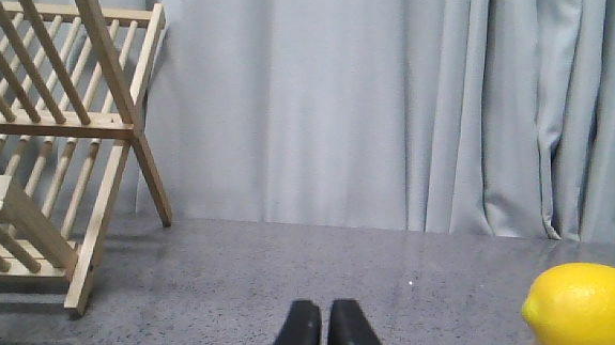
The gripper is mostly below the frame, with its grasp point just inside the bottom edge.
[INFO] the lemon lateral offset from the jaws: Right 0.16 m
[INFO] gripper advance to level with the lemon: 0.17 m
